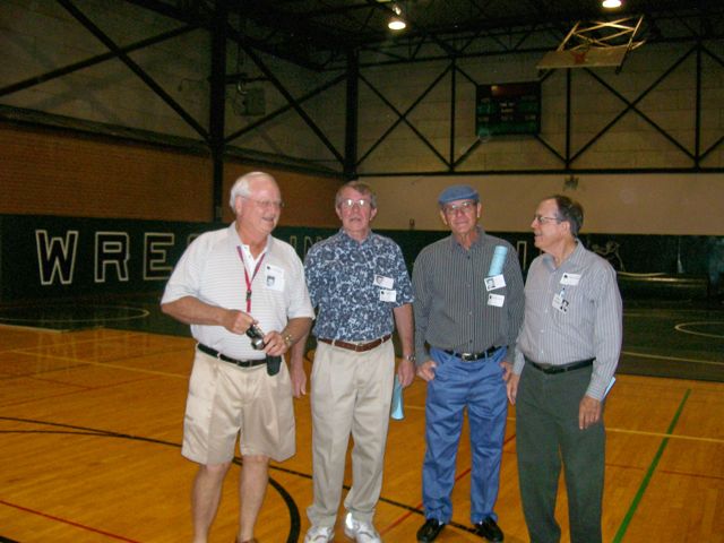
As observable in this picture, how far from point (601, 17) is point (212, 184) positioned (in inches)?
383

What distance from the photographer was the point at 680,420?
19.9ft

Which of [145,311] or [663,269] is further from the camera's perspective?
[663,269]

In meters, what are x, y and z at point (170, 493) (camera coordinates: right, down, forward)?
(-1.08, 1.25, 4.14)

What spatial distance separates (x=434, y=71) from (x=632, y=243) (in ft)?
23.1

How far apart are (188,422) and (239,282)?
2.05 ft

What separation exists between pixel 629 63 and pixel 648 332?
29.8 feet

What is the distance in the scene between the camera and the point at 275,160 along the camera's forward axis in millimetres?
19031

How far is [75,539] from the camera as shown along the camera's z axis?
3475 millimetres

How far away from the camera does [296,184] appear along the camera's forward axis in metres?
19.6

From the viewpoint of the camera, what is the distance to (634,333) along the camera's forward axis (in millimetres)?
11453

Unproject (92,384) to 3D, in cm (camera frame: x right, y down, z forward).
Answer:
(-259, 108, 704)

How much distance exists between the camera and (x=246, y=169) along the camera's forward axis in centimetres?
1764

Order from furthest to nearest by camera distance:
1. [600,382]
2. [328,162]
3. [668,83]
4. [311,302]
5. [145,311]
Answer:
1. [328,162]
2. [668,83]
3. [145,311]
4. [311,302]
5. [600,382]

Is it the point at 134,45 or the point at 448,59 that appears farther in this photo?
the point at 448,59

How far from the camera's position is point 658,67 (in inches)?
701

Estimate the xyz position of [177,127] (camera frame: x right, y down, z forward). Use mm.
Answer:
(-4129, -3220, 16359)

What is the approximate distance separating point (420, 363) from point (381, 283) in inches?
18.8

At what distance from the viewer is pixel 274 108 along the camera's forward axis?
19.4m

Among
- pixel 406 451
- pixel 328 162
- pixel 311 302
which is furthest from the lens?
pixel 328 162

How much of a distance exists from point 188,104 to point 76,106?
124 inches

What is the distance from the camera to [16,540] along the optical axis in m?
3.43

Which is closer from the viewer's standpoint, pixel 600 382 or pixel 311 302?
pixel 600 382
